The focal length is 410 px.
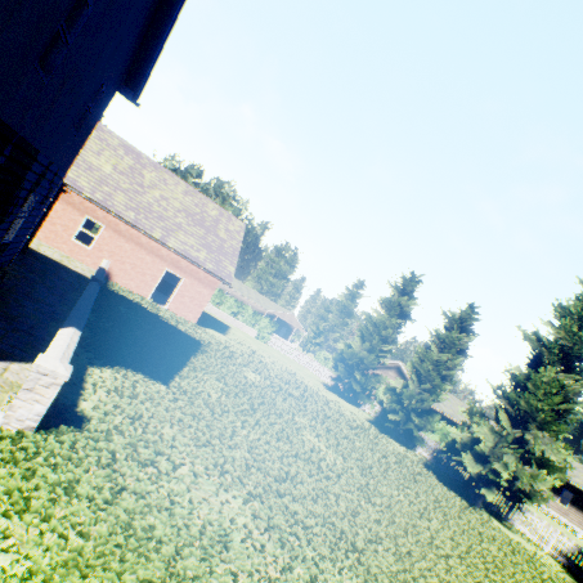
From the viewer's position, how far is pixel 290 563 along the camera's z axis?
19.5ft

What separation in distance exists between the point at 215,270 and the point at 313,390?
1028cm

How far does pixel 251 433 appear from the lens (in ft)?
37.2

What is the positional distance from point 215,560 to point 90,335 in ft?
27.4

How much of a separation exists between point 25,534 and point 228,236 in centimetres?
2622

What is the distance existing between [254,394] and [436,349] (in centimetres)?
1616

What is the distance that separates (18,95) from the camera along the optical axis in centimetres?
705

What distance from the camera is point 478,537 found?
14.0m

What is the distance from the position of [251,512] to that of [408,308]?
95.5ft

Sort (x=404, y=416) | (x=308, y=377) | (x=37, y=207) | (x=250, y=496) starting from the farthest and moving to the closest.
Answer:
1. (x=308, y=377)
2. (x=404, y=416)
3. (x=37, y=207)
4. (x=250, y=496)

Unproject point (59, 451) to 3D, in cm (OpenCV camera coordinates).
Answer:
(-309, 216, 550)

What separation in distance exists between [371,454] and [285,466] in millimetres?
9028

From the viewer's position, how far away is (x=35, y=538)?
13.0 feet

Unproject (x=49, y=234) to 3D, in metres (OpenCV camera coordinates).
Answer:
(-12.83, -2.88, 22.98)

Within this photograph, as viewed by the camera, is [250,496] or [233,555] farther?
[250,496]

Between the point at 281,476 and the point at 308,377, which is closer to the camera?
the point at 281,476

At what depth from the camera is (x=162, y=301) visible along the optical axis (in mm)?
28666

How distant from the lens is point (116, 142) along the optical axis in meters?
27.6

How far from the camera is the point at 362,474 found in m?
13.5

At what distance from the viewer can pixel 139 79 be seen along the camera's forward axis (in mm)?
14344

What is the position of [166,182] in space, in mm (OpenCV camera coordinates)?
(-8181, -7080, 28519)

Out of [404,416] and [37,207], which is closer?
[37,207]

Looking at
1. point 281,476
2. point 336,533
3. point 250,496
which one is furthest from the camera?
point 281,476
